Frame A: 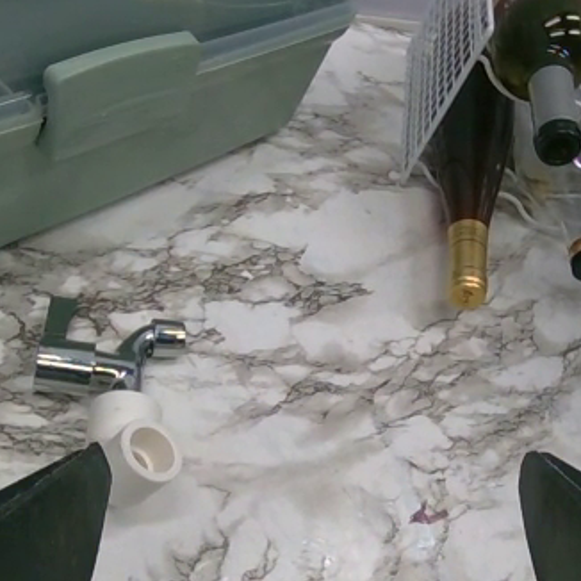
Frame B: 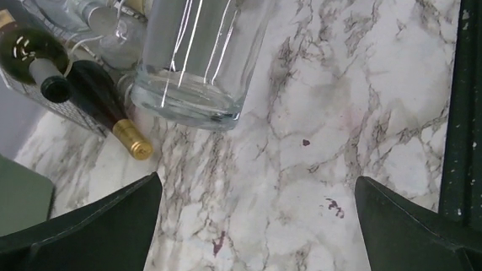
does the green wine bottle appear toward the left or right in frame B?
Left.
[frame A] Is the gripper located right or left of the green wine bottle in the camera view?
Left.
